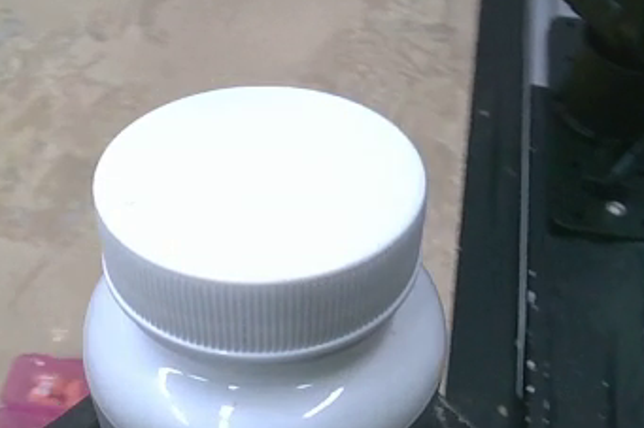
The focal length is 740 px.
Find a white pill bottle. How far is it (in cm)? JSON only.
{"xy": [267, 325], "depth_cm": 7.8}
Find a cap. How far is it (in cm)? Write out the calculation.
Position in the image: (261, 208)
Edge pixels: (101, 222), (422, 222)
Span in pixels = 422 - 101 = 321 px
Actual span ≈ 3.5 cm
Distance from the camera = focal length · actual span / span in pixels = 740 · 3.5 / 321 = 8.1 cm
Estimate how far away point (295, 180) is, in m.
0.085
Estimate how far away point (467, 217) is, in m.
0.439
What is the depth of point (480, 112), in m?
0.493
